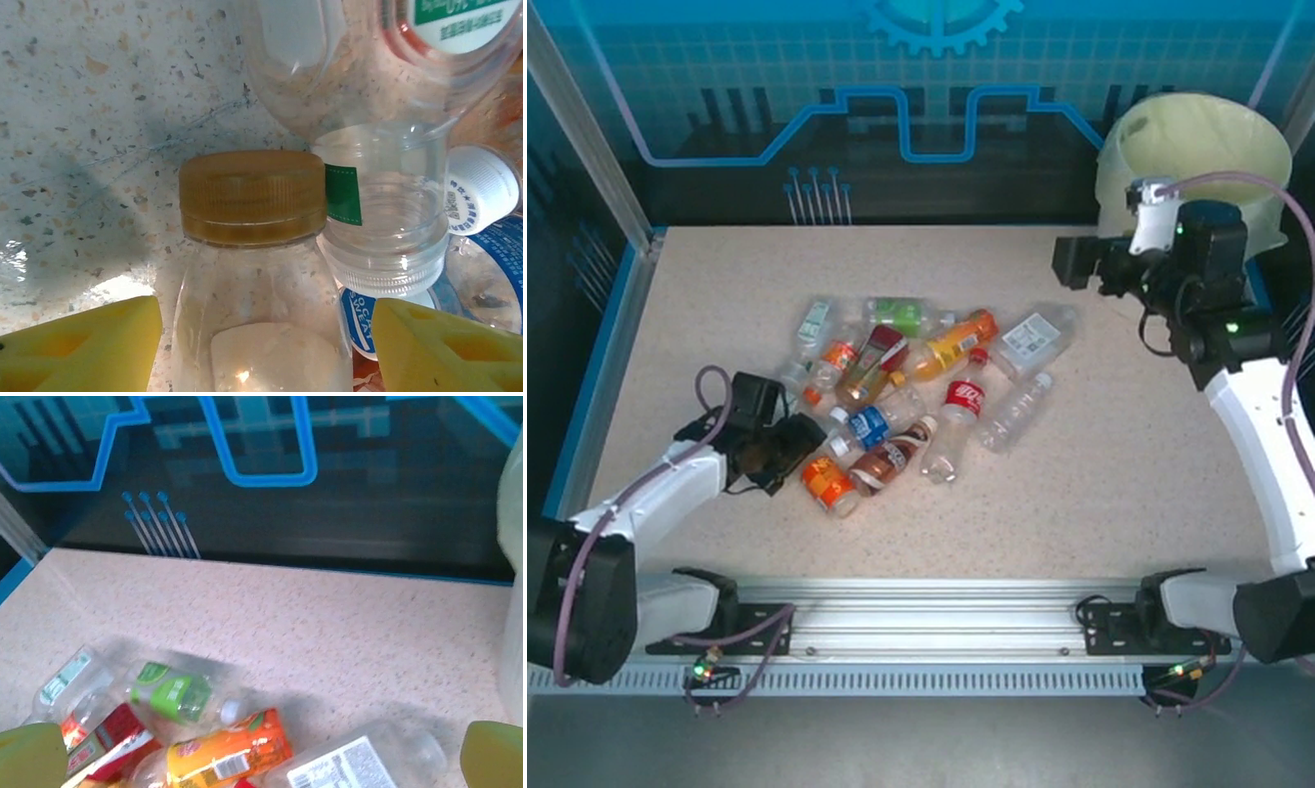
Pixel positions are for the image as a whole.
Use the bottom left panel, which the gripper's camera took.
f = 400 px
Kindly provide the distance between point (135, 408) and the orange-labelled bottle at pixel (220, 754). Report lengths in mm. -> Close to 444 mm.
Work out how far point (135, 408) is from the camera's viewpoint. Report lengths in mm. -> I'd say 528 mm.
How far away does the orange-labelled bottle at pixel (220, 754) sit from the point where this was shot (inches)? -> Somewhere near 15.7 in.
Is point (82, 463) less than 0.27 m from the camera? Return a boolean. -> False
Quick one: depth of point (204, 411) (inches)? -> Around 19.6 in.
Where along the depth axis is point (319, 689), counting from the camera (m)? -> Close to 0.485 m.
